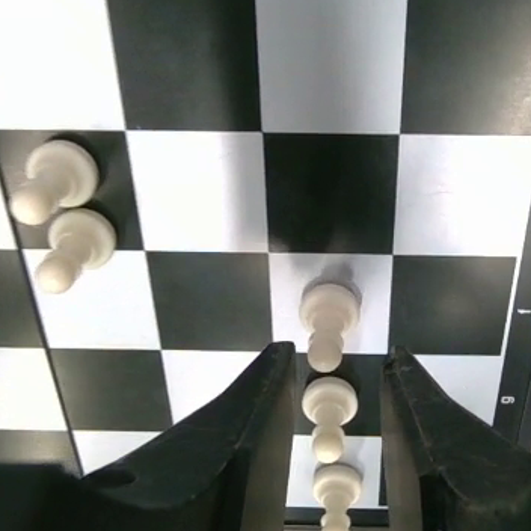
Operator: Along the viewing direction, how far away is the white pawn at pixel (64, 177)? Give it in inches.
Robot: 5.8 in.
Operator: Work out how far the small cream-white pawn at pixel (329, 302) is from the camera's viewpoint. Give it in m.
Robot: 0.168 m.
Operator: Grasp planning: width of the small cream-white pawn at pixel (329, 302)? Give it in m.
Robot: 0.012 m.
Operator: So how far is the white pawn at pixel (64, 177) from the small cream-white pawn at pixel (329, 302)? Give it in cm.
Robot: 6.9 cm.
